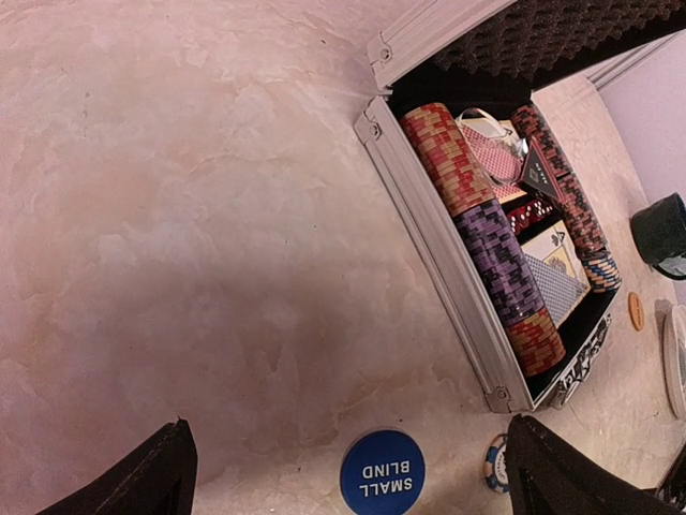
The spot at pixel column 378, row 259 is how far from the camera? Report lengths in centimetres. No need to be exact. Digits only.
21
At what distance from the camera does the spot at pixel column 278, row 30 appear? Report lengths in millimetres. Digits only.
236
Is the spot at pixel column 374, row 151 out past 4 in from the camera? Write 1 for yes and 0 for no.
1
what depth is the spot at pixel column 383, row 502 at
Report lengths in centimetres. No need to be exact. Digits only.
16
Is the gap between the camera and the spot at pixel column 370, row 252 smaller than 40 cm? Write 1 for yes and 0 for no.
1
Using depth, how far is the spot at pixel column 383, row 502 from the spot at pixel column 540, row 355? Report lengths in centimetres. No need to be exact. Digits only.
12
